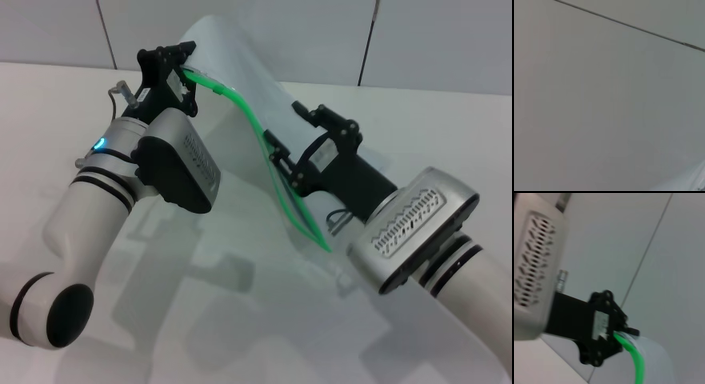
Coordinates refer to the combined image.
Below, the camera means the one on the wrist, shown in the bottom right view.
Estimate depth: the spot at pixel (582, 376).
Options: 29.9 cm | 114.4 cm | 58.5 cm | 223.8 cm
58.5 cm
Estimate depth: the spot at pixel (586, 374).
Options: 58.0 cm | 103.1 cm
58.0 cm
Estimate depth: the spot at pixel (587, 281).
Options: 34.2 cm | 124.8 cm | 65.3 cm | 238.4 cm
65.3 cm
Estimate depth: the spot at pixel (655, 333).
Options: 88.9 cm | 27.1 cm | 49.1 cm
49.1 cm
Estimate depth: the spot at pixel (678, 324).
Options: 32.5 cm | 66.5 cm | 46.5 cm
46.5 cm
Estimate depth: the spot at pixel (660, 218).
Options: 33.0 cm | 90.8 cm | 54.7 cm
54.7 cm
